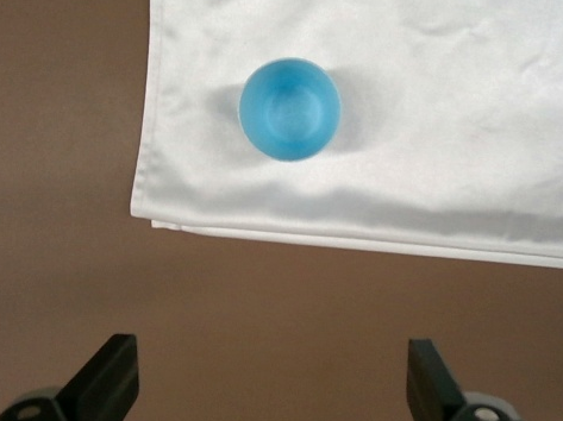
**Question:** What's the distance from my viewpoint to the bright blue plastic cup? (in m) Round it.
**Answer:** 0.42 metres

